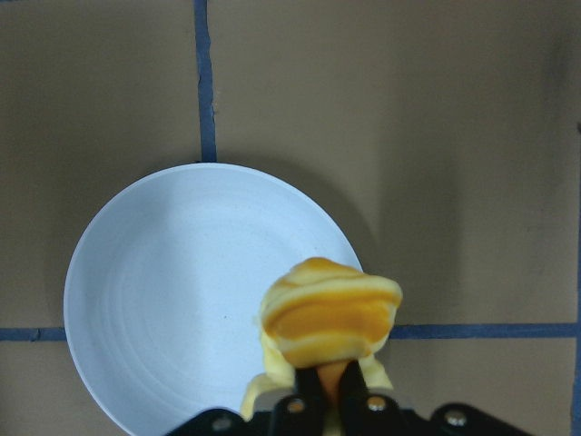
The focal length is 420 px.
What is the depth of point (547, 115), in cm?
26.3
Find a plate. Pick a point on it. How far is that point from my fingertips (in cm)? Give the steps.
Where the fingertips would meet: at (323, 370), depth ≈ 16.0 cm
Plate: at (176, 262), depth ≈ 29.3 cm
Forward = object depth - fingertip depth = 29.3 - 16.0 = 13.3 cm
Right of the fingertips ≈ -9.2 cm
Down from the fingertips ≈ -2.6 cm
Straight-line distance = √(forward² + right² + down²) = √(13.3² + (-9.2)² + (-2.6)²) = 16.4 cm
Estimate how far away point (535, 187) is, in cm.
26.9
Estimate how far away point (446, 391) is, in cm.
29.0
